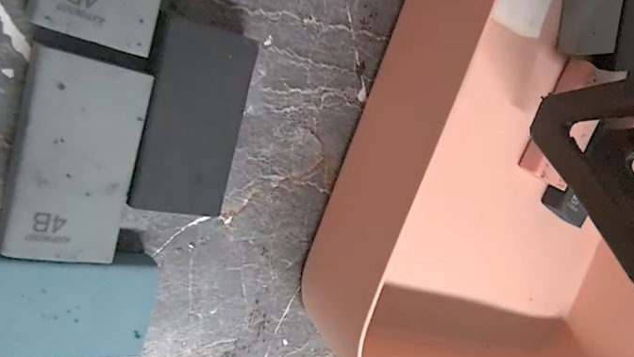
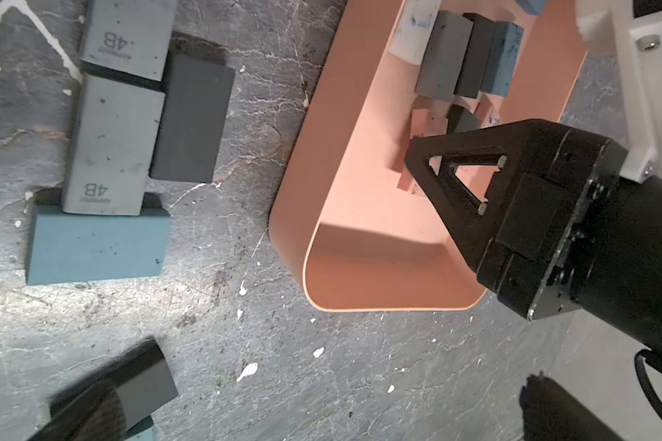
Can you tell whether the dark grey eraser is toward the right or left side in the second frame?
left
